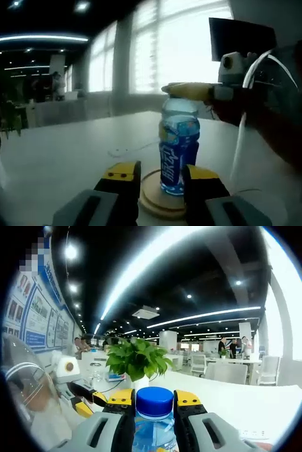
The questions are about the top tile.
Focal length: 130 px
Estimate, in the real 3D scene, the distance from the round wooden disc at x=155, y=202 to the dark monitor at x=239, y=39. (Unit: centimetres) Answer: 111.8 cm
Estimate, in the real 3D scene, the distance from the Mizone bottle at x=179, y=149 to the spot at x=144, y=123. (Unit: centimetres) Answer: 67.0 cm
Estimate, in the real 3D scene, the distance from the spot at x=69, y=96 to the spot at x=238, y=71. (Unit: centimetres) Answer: 348.4 cm
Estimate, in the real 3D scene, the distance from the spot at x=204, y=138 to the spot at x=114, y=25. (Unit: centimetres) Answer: 328.3 cm
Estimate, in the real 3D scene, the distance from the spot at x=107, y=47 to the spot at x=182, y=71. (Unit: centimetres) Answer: 227.7 cm
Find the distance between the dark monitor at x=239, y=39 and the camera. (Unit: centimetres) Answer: 71.3 cm
